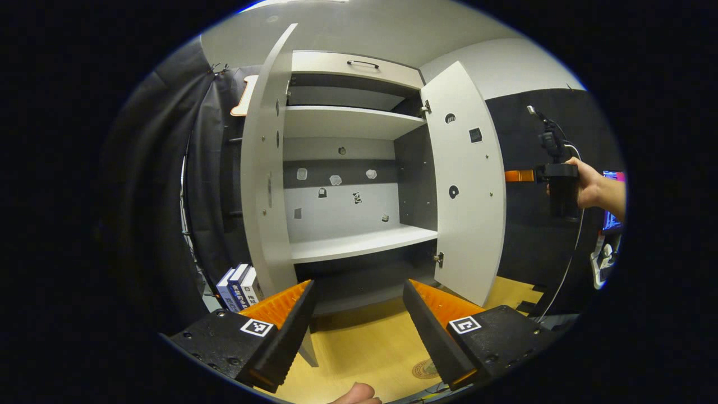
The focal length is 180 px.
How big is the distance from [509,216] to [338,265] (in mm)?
996

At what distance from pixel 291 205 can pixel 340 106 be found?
1.714 ft

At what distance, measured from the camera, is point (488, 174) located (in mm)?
341

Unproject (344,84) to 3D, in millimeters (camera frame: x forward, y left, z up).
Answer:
(482, 48, 469)

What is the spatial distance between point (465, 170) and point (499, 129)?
3.026ft

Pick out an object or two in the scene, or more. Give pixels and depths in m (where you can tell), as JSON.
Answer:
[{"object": "cabinet", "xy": [359, 168], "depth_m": 0.713}, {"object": "coaster", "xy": [426, 368]}, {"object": "yellow tabletop", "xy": [359, 341]}]

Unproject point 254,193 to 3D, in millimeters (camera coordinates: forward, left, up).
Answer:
(155, 101, 13)

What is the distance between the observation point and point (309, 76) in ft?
1.308

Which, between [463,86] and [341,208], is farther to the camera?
[341,208]

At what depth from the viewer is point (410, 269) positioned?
2.200 feet

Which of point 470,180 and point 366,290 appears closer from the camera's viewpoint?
point 470,180

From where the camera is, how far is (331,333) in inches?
18.02

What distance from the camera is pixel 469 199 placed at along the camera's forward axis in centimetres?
40.5

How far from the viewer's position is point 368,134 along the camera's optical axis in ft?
2.191

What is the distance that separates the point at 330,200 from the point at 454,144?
48.6 centimetres

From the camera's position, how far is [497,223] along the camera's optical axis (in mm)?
325

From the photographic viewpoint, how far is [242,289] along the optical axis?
37.0 cm

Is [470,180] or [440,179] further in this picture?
[440,179]
